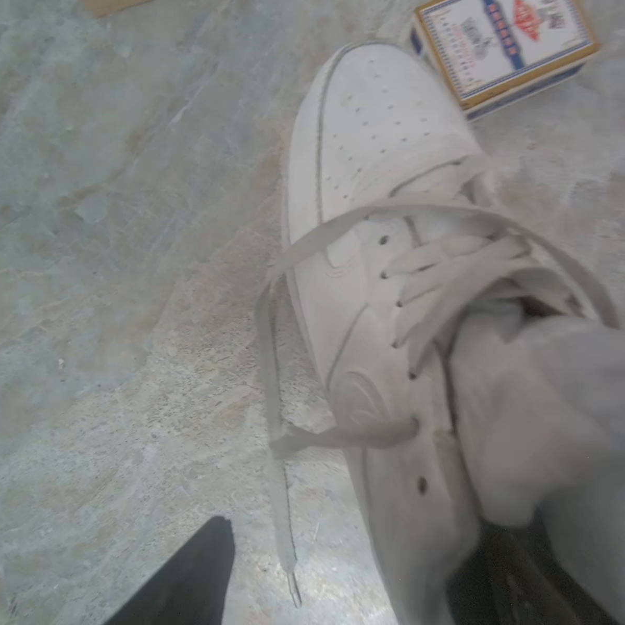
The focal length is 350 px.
Using the camera on my hand, how far up or down is the card box near (505, 48) from where I point?
=> up: 12.8 cm
In this wrist-cam shot, is the card box near (505, 48) on the left or the right side of the fingers?
=> right
Estimate the distance between the camera and the card box near (505, 48).
=> roughly 18.2 cm
